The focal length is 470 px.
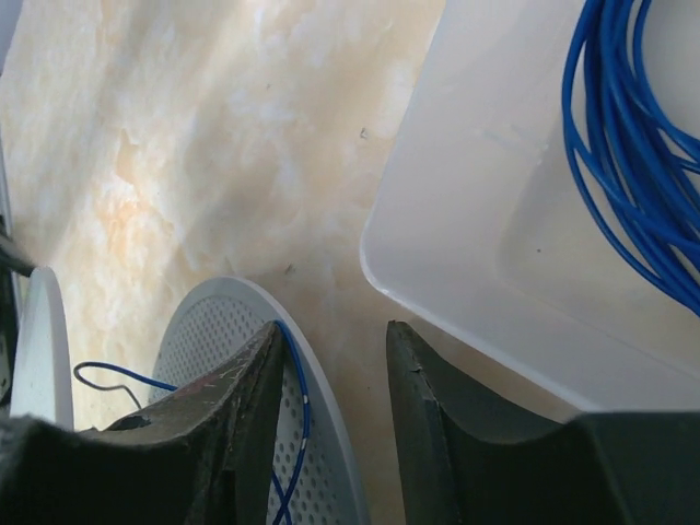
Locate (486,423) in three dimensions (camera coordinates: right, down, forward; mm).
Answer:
(20, 24, 71)

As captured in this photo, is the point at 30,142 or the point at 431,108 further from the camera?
the point at 30,142

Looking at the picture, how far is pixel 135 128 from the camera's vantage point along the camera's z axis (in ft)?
0.973

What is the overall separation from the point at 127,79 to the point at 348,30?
0.653 ft

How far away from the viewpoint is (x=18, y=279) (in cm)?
45.0

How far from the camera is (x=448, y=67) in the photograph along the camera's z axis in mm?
146

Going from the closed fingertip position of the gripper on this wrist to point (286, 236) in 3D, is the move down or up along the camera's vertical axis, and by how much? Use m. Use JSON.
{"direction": "up", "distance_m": 0.032}

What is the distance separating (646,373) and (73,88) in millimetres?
428

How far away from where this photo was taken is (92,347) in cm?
32.9

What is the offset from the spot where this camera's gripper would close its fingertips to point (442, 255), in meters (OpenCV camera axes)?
(0.031, -0.024, -0.004)

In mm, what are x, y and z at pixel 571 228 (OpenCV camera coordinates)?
(56, -9, 119)

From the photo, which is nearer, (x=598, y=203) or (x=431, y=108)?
(x=598, y=203)

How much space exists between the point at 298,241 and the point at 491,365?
9.1cm

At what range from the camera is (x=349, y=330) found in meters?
0.169

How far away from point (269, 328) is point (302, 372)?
3.4 centimetres

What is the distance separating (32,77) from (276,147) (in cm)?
40.4

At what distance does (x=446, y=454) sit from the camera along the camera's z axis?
68 millimetres

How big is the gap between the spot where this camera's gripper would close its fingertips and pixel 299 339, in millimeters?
23

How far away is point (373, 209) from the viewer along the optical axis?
0.161m

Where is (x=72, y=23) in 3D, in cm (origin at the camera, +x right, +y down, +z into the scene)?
(-22.7, -19.6, 38.5)

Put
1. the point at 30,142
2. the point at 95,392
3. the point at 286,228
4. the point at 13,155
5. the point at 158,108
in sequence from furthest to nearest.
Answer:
the point at 13,155
the point at 30,142
the point at 95,392
the point at 158,108
the point at 286,228

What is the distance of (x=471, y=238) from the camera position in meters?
0.138

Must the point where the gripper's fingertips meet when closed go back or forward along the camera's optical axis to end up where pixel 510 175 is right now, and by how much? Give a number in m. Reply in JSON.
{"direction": "back", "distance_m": 0.018}

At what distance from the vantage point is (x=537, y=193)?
12.6 centimetres

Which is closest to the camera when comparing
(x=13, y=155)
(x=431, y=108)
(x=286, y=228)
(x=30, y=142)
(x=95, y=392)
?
(x=431, y=108)

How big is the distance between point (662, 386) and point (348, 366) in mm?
96

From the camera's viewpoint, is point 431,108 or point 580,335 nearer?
point 580,335
